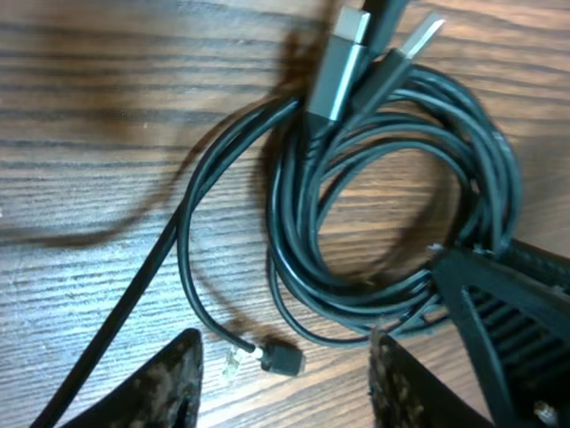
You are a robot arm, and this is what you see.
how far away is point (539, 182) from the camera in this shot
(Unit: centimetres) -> 19.5
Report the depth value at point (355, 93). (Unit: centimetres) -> 11.3
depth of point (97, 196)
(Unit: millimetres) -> 121
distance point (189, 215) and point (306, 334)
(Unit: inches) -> 3.2
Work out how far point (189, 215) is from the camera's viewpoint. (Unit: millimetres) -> 126
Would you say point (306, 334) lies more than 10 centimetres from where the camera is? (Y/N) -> Y
